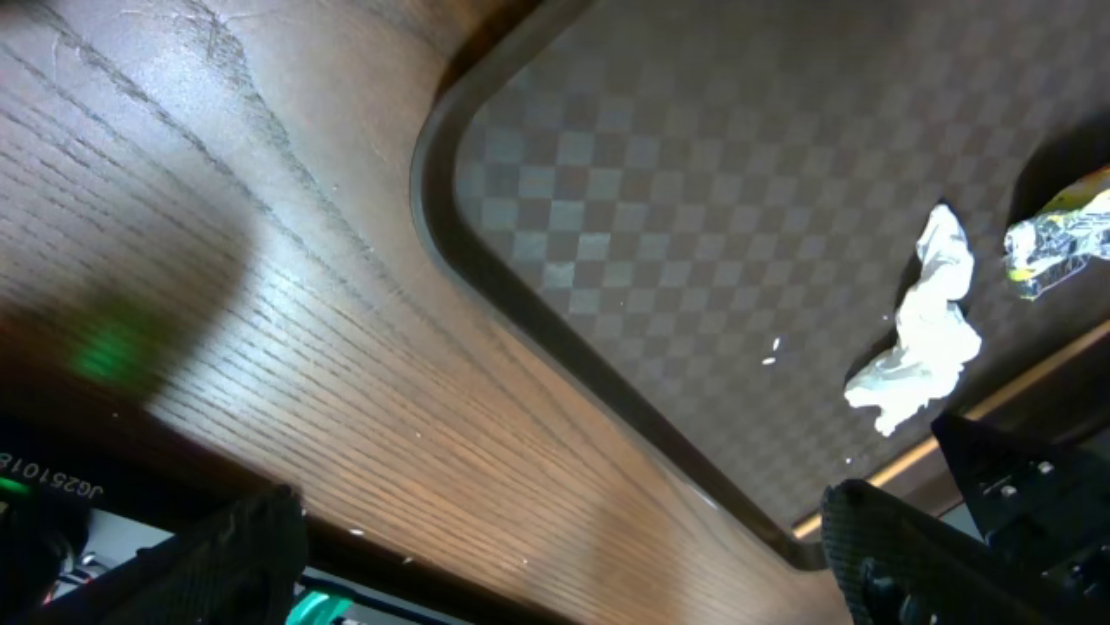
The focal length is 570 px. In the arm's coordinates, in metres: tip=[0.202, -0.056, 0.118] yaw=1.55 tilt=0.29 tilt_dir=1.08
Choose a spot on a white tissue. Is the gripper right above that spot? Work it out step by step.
White tissue: pixel (911, 375)
Spot straight below the gripper: (463, 213)
Offset right in the picture: about 0.220 m
Offset up in the picture: about -0.104 m
Picture right, in the arm's axes = (cos(yaw), sin(yaw)) = (cos(1.55), sin(1.55)) = (0.021, 1.000)
Picture up, in the arm's axes = (-sin(yaw), cos(yaw)) = (-1.000, 0.021)
Move = offset right * picture right + offset up * picture up = 0.220 * (0.021, 1.000) + (-0.104) * (-1.000, 0.021) = (0.109, 0.218) m
New position = tip + move = (0.202, -0.056) + (0.109, 0.218) = (0.311, 0.162) m
Distance to move = sqrt(0.109^2 + 0.218^2) = 0.244 m
Lined up (within 0.02 m)? 0.244 >= 0.02, so no
